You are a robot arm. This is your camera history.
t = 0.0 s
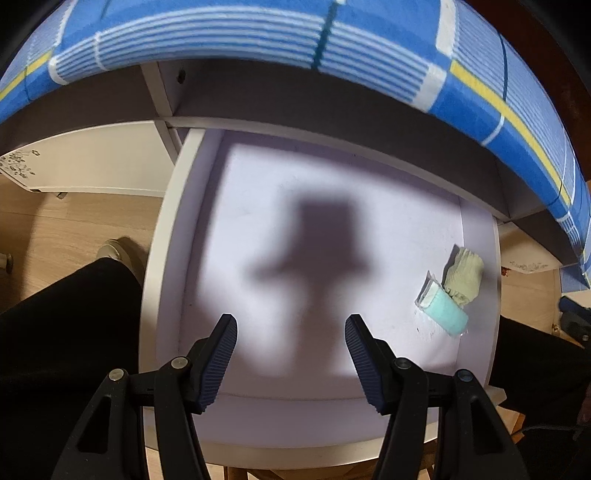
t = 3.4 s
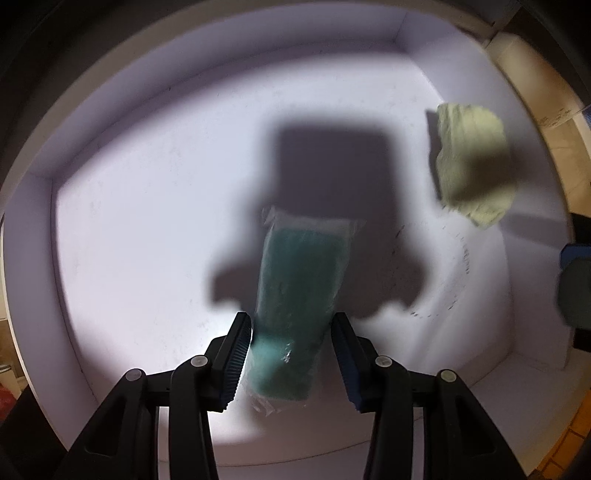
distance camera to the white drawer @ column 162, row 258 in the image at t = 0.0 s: 17.5 cm.
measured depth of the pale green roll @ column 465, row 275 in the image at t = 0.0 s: 28.6 cm.
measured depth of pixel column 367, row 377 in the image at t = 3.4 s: 6.8 cm.
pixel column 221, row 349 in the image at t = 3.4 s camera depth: 8.4 cm.
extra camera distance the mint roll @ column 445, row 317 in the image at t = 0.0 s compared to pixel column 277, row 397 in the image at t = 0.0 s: 5.3 cm.
